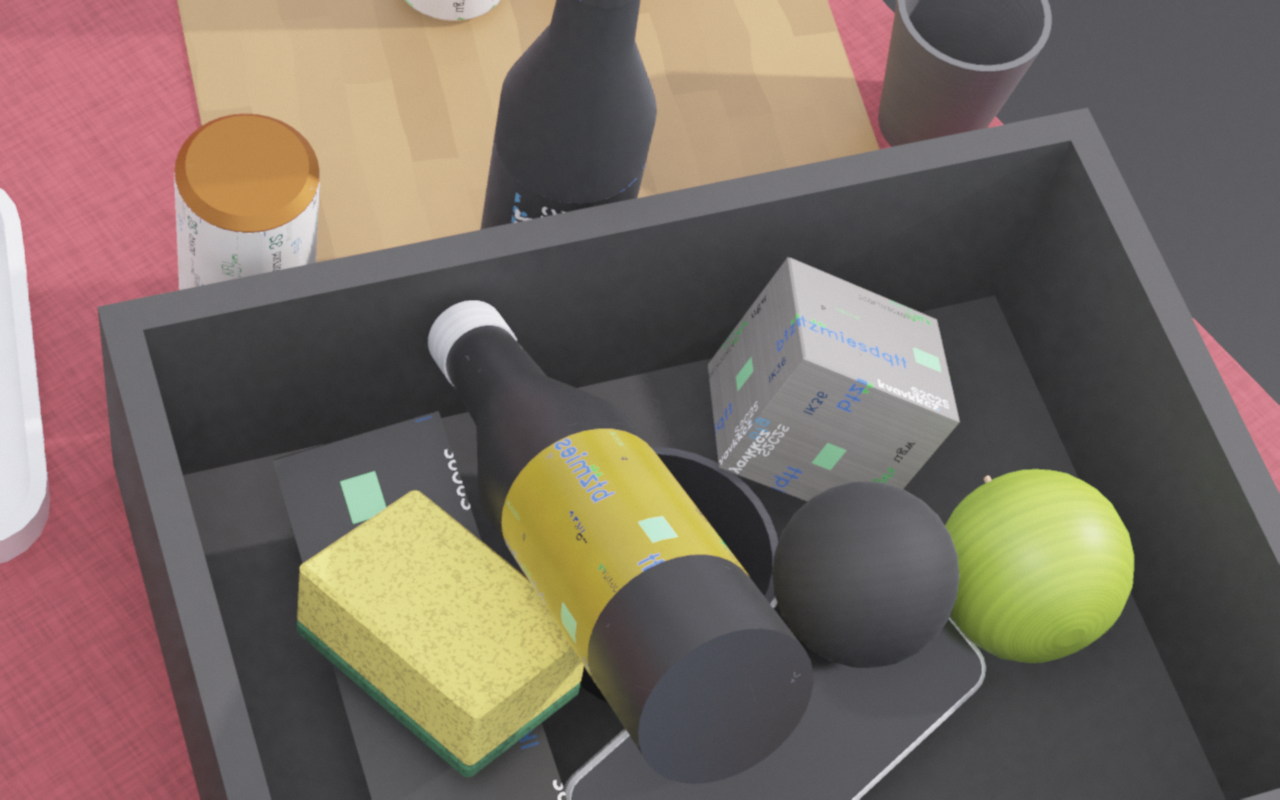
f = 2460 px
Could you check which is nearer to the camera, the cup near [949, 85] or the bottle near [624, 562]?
The bottle
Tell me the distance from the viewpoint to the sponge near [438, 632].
Approximately 83 cm
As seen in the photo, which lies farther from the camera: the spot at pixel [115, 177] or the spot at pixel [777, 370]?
The spot at pixel [115, 177]
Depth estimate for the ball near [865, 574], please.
Approximately 85 cm
